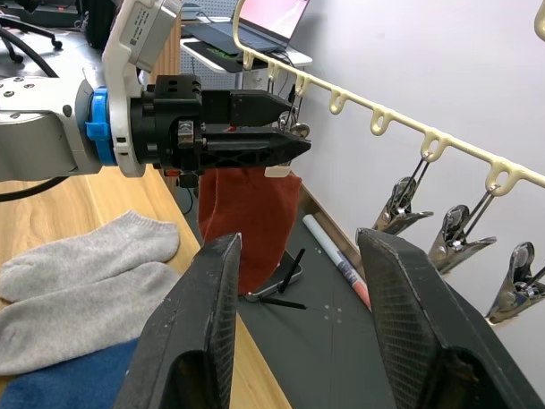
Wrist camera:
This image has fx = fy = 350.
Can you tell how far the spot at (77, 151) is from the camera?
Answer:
213 mm
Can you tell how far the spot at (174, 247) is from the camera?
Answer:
407 mm
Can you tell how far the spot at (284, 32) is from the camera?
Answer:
1241 mm
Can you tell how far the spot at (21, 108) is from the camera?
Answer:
192 mm
